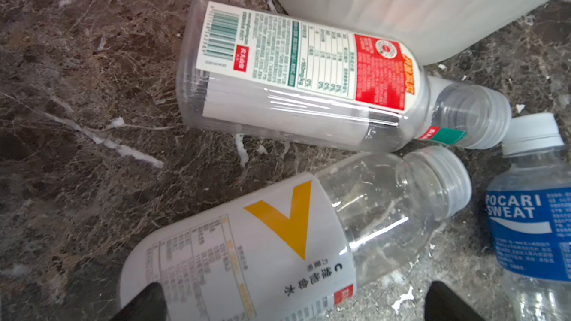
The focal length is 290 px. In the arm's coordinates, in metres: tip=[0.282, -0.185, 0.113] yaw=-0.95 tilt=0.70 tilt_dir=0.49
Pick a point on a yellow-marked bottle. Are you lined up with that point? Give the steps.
Yellow-marked bottle: at (254, 265)
Where the gripper would land if it went straight down: (282, 274)
Offset right in the picture: about -0.012 m
Offset up in the picture: about 0.004 m
Picture right, in the arm's axes = (cos(yaw), sin(yaw)) = (cos(-0.95), sin(-0.95)) = (0.582, -0.813)
Picture up, in the arm's axes = (-sin(yaw), cos(yaw)) = (0.813, 0.582)
Move = offset right * picture right + offset up * picture up = -0.012 * (0.582, -0.813) + 0.004 * (0.813, 0.582) = (-0.004, 0.012) m
Target = tip + move = (0.282, -0.185) + (-0.004, 0.012) = (0.278, -0.173) m
Distance to move = sqrt((-0.004)^2 + 0.012^2) = 0.013 m
Lined up (within 0.02 m)? 0.013 < 0.02, so yes
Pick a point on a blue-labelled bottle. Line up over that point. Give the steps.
Blue-labelled bottle: at (565, 254)
Where the gripper would land if it went straight down: (282, 274)
Offset right in the picture: about 0.153 m
Offset up in the picture: about 0.002 m
Picture right, in the arm's axes = (cos(yaw), sin(yaw)) = (cos(-0.95), sin(-0.95)) = (0.582, -0.813)
Picture up, in the arm's axes = (-sin(yaw), cos(yaw)) = (0.813, 0.582)
Move = offset right * picture right + offset up * picture up = 0.153 * (0.582, -0.813) + 0.002 * (0.813, 0.582) = (0.091, -0.123) m
Target = tip + move = (0.282, -0.185) + (0.091, -0.123) = (0.373, -0.308) m
Distance to move = sqrt(0.091^2 + (-0.123)^2) = 0.153 m
Lined up before moving (within 0.02 m)? 0.153 >= 0.02, so no
